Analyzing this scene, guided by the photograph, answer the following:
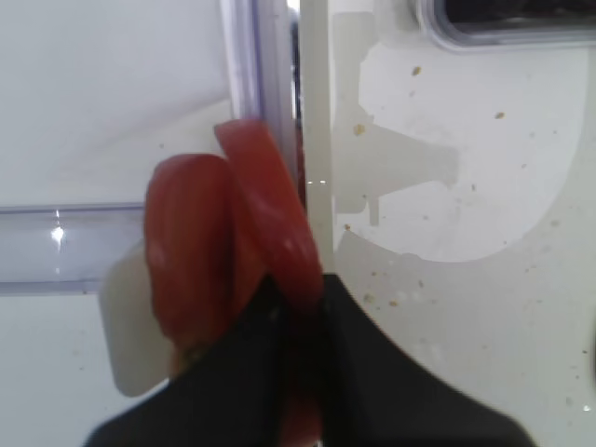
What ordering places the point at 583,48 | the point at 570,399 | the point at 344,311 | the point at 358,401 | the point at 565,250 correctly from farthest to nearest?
the point at 570,399 → the point at 565,250 → the point at 583,48 → the point at 344,311 → the point at 358,401

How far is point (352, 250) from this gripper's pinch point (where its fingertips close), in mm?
49

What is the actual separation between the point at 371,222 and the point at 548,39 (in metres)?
0.078

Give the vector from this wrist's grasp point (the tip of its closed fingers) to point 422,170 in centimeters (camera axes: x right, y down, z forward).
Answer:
(4.1, -3.9, 3.3)

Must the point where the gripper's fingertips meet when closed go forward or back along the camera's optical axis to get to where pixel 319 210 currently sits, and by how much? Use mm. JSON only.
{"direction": "forward", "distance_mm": 39}

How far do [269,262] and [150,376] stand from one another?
1.88 inches

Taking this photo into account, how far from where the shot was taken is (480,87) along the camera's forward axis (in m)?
0.144

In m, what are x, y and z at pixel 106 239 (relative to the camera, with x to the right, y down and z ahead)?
(-0.071, 0.014, 0.168)

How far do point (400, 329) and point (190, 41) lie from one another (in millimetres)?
127

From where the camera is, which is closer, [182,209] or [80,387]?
[182,209]

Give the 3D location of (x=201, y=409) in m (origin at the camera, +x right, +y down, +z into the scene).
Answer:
(-0.013, 0.027, 0.061)

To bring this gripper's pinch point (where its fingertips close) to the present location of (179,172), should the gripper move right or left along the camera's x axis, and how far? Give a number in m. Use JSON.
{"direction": "left", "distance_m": 0.030}

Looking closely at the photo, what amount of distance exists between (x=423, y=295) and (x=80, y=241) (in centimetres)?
12.8

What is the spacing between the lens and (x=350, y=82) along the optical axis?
0.145 m

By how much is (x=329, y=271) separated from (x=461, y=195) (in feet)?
0.176

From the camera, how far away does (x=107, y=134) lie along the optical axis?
0.155 meters

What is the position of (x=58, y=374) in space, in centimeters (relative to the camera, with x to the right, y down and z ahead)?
(-9.9, 7.1, 19.0)

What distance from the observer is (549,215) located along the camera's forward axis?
6.19 inches

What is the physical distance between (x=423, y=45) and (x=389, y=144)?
0.105 feet

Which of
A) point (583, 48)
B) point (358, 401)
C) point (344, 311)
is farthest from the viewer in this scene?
point (583, 48)

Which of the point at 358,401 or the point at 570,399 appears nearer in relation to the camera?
the point at 358,401

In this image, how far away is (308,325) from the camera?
10.5 centimetres

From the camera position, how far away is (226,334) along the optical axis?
8.6 cm

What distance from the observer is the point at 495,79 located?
0.470 feet

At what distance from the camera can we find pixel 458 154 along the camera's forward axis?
0.497ft

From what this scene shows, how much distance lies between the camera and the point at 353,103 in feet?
0.484
